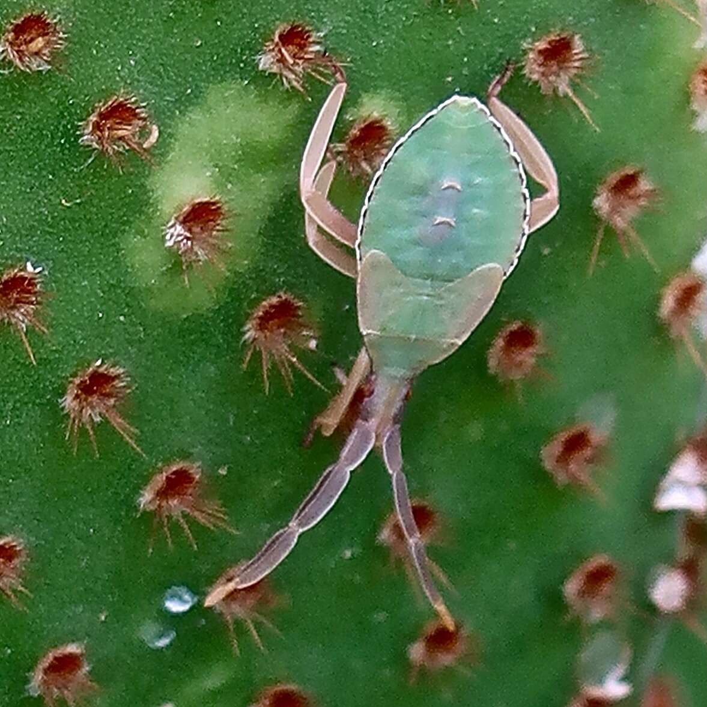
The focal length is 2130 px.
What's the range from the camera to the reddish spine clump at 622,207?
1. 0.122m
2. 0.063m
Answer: 2
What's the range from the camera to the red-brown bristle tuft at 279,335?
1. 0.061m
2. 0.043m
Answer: 1
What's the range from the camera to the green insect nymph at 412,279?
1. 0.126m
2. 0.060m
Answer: 2
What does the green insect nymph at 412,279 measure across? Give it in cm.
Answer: 0.5cm
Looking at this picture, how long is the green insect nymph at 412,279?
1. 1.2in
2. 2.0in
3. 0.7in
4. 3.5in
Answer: 3
